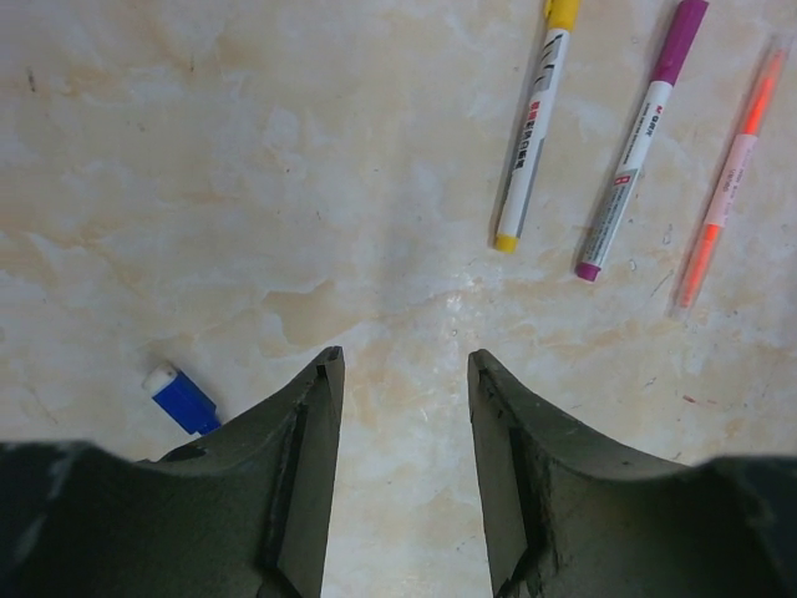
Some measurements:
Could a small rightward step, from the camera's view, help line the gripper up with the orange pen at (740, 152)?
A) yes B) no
A)

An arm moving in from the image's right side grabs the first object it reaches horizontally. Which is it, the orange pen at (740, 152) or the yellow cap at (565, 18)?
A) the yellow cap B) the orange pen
B)

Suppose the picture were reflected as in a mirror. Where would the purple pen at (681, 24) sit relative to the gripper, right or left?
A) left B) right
A)

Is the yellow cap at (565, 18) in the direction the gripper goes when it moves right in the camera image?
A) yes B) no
A)

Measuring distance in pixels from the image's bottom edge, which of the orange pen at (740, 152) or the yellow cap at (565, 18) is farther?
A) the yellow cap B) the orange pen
A)

